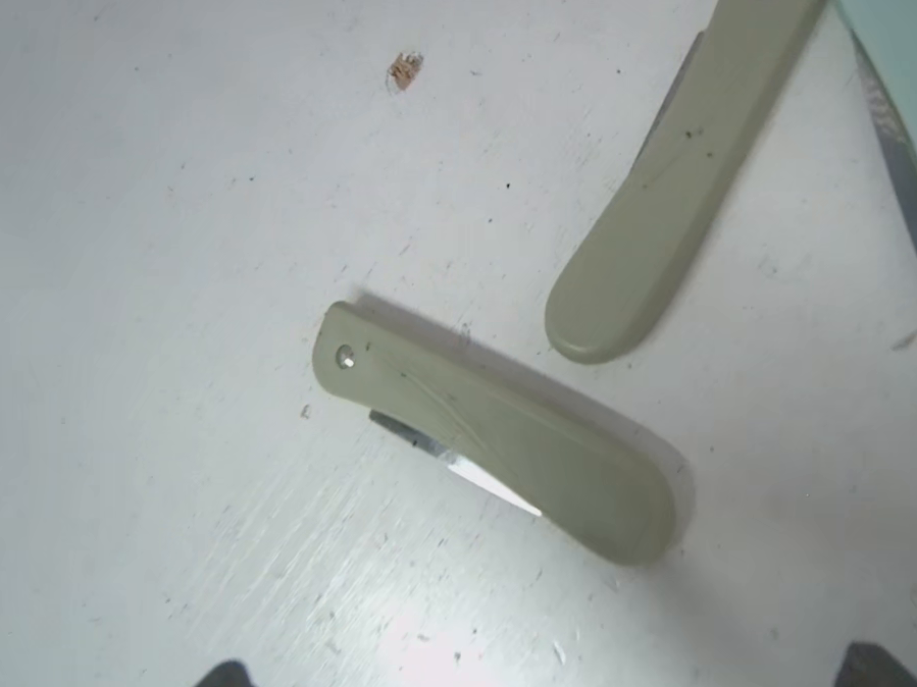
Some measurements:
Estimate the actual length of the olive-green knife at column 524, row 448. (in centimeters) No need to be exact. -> 10 cm.
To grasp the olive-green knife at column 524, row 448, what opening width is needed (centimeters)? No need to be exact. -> 2 cm.
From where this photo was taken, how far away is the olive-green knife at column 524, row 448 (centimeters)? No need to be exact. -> 16 cm.
